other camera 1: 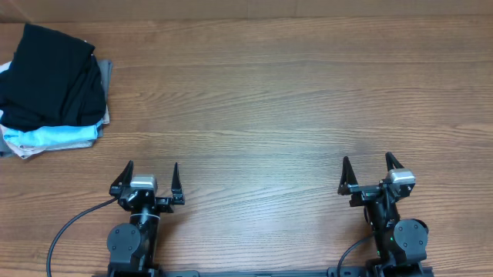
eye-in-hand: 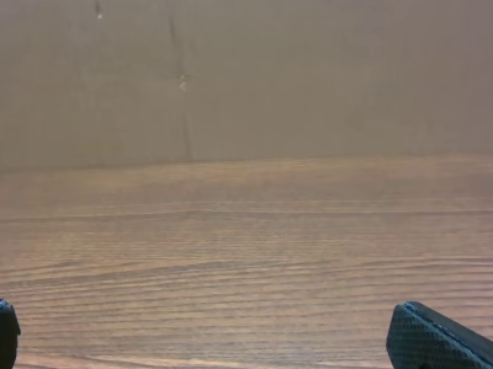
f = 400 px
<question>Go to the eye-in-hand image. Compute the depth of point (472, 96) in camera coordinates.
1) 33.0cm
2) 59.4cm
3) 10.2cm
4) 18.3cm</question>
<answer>2</answer>
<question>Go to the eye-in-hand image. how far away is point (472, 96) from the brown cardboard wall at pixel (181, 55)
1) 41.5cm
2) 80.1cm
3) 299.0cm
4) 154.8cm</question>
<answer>1</answer>
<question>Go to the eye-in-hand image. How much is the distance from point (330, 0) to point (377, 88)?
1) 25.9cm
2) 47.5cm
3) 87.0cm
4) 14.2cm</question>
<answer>4</answer>
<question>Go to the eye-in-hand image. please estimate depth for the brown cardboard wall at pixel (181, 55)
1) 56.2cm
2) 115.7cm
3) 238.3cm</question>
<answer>1</answer>
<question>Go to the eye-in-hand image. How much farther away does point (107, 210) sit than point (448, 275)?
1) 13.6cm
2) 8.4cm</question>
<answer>1</answer>
